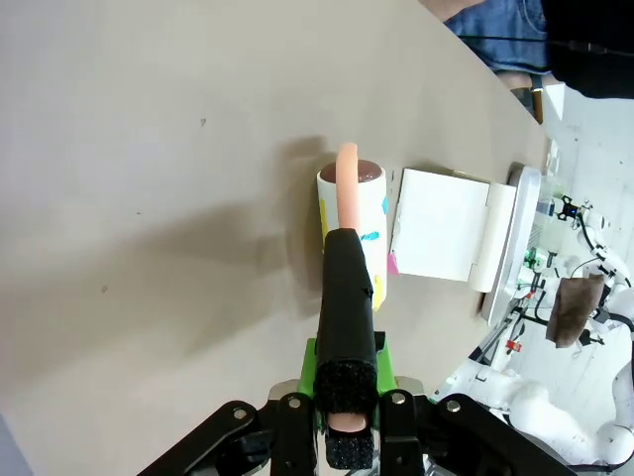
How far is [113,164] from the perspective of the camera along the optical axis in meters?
0.143

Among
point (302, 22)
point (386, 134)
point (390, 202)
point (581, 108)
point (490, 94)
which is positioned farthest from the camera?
point (581, 108)

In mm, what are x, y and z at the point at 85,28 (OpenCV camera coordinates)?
(-100, -93, 112)

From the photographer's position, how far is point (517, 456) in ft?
0.237

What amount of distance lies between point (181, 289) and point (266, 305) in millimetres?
70

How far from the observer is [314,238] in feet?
0.856

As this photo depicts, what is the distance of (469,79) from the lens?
39.4 cm

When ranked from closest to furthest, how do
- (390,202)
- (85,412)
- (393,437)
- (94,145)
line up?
(393,437) < (94,145) < (85,412) < (390,202)

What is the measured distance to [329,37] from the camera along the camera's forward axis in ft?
0.703

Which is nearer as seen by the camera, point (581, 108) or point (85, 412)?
point (85, 412)

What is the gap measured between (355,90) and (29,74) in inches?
8.36

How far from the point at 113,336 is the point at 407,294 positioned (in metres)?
0.324

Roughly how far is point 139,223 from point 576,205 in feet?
7.465

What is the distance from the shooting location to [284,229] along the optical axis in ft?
0.774

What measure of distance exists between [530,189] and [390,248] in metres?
0.704

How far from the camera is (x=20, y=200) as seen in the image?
11.4cm

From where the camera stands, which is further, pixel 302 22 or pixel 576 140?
pixel 576 140

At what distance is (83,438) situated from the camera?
6.18 inches

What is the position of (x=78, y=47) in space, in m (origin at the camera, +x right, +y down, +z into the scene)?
(-0.102, -0.084, 0.113)

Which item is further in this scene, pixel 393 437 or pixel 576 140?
pixel 576 140

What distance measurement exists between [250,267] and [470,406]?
159 mm

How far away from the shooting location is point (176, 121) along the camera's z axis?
0.160 m

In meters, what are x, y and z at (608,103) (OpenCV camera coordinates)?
(2.845, -1.363, 2.473)
